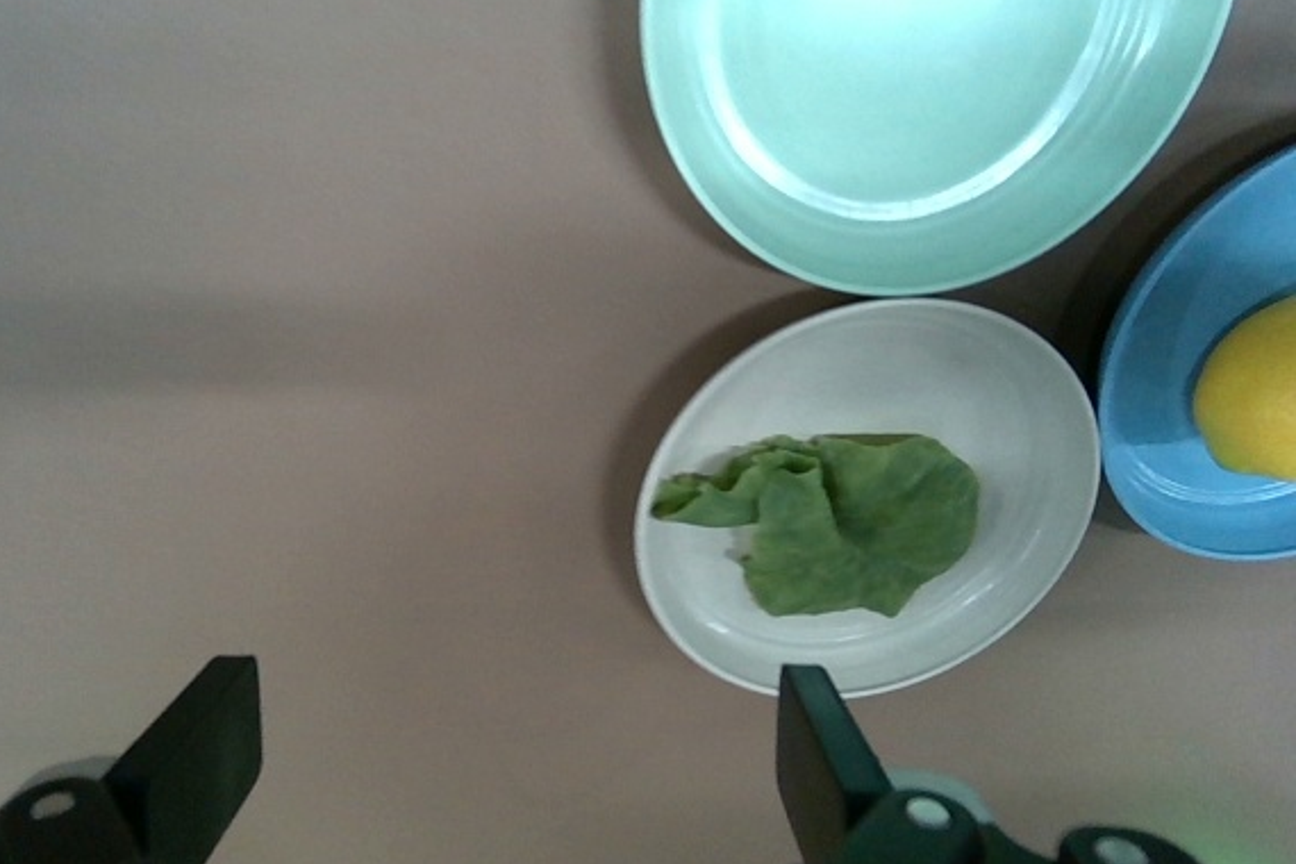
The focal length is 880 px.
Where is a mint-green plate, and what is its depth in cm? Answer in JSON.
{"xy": [928, 32], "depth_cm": 30.8}
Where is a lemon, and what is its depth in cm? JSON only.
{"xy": [1247, 376], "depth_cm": 34.1}
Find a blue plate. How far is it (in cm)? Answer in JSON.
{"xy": [1228, 262], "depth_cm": 34.7}
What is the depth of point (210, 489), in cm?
36.3
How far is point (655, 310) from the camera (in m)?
0.348
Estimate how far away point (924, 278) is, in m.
0.327
